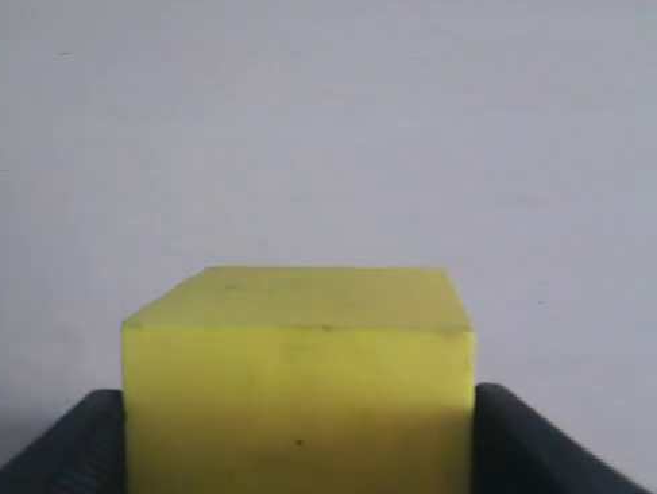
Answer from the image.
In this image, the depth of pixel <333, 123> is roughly 13.0 in.
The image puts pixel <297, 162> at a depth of 13.1 in.
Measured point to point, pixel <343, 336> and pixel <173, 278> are 9.9 in apart.
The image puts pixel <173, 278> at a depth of 13.3 in.
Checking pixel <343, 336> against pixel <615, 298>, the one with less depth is pixel <343, 336>.
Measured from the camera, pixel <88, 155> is 13.7 in away.
